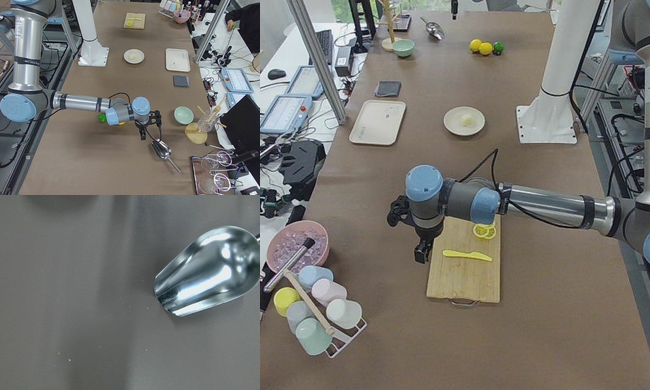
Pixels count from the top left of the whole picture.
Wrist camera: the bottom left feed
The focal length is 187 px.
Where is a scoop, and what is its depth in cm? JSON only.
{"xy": [207, 269], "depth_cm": 27.2}
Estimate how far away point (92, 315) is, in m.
0.292
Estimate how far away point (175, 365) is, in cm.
28.3
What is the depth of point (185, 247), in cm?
29.6
